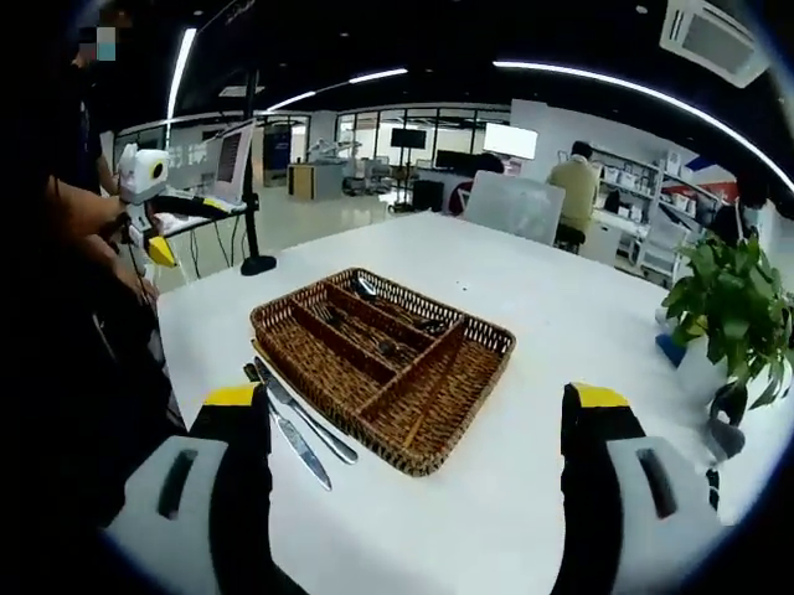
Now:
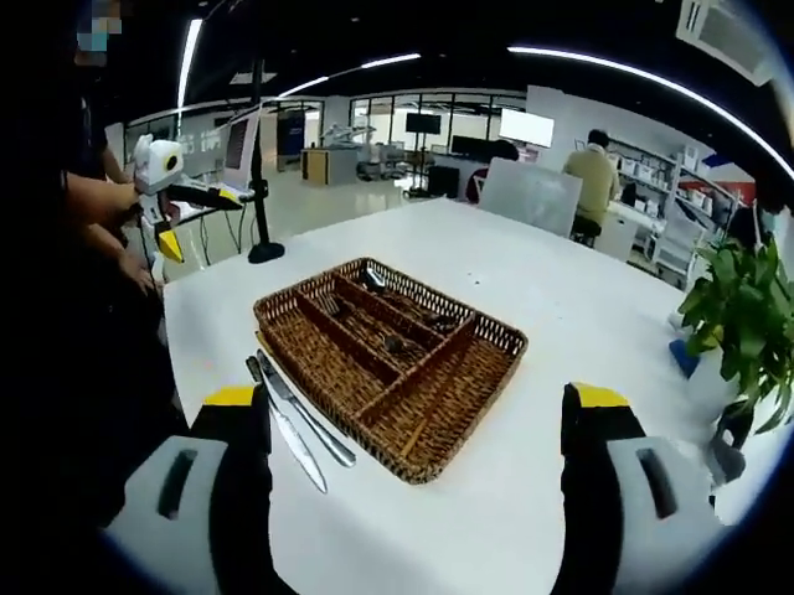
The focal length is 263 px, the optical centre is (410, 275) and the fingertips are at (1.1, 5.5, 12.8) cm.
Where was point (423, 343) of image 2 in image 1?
[415, 346]
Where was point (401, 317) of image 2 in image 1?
[393, 322]
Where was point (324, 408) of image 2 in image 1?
[323, 409]
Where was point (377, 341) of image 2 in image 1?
[371, 346]
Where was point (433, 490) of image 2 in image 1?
[434, 481]
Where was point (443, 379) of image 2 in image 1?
[437, 378]
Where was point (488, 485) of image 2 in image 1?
[487, 474]
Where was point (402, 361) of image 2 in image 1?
[396, 363]
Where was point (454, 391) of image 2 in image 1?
[448, 388]
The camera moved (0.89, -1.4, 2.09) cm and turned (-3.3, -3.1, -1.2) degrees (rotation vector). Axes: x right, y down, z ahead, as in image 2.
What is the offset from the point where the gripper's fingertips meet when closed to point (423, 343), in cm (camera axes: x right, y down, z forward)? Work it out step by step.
In image 1: (415, 346)
Lens distortion: small
With the camera's turn undone = (415, 346) rotated by (3.3, 3.1, 1.2) degrees = (428, 330)
Disparity in y = 330 - 343 = -13 px
Pixels from centre = 330 - 275 = 55 px
Depth = (focal length * move down - pixels from centre * move ahead) / disparity = (263 * (-1.4) - 55 * 2.09) / (-13) = (-368.2 - 114.95) / (-13) = -483.15 / (-13) = 37.2 cm
Right of the camera: about 1.8 cm
Down from the camera: about 9.9 cm
Offset = (right, down, depth) - fingertips = (1.8, 9.9, 37.2) - (1.1, 5.5, 12.8) = (0.7, 4.4, 24.4) cm
If I closed now, would that point be between the fingertips? no
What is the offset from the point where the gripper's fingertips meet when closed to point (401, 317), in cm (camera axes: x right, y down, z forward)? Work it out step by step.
In image 1: (393, 322)
Lens distortion: small
With the camera's turn undone = (393, 322) rotated by (3.3, 3.1, 1.2) degrees = (407, 306)
Disparity in y = 306 - 317 = -11 px
Pixels from centre = 306 - 275 = 31 px
Depth = (focal length * move down - pixels from centre * move ahead) / disparity = (263 * (-1.4) - 31 * 2.09) / (-11) = (-368.2 - 64.79) / (-11) = -432.99 / (-11) = 39.4 cm
Right of the camera: about -1.5 cm
Down from the camera: about 6.4 cm
Offset = (right, down, depth) - fingertips = (-1.5, 6.4, 39.4) - (1.1, 5.5, 12.8) = (-2.6, 0.9, 26.6) cm
If I closed now, would that point be between the fingertips? no
